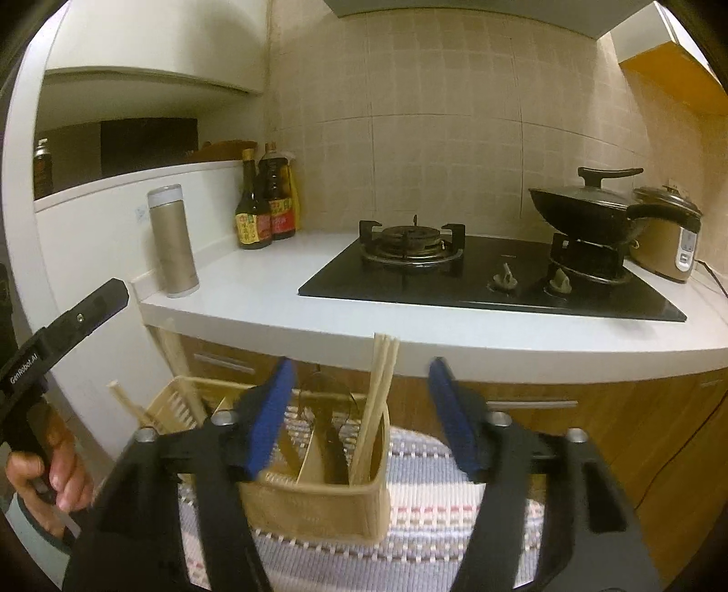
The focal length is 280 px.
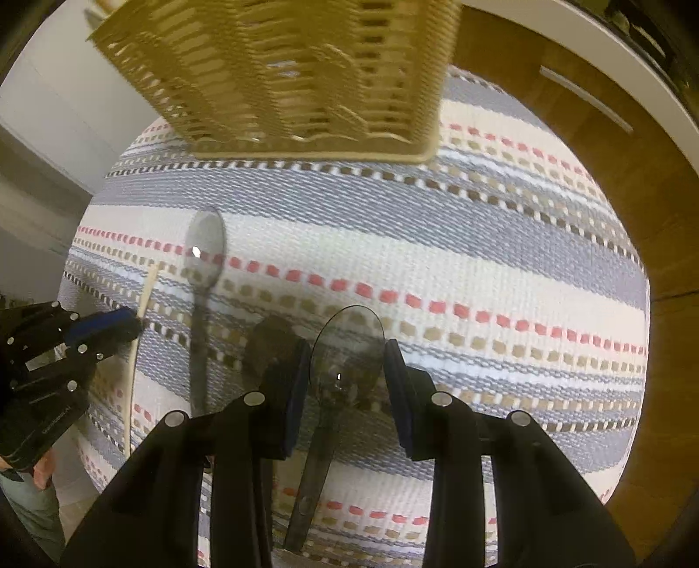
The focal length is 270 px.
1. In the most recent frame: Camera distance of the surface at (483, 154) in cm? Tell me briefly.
The depth is 14.4 cm.
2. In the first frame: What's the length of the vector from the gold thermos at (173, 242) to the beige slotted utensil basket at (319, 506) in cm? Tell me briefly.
I'd say 46.1 cm.
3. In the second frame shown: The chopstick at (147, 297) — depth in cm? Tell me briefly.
Estimated at 15.3 cm.
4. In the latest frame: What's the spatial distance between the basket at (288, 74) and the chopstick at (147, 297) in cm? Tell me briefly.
Just about 16.9 cm.
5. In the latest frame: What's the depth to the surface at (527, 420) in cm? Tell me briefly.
The surface at (527, 420) sits about 6.4 cm away.
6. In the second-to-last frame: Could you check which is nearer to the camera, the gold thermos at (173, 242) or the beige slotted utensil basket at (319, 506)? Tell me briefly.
The nearer one is the beige slotted utensil basket.
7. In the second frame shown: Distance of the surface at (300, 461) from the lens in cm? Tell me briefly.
The depth is 12.2 cm.
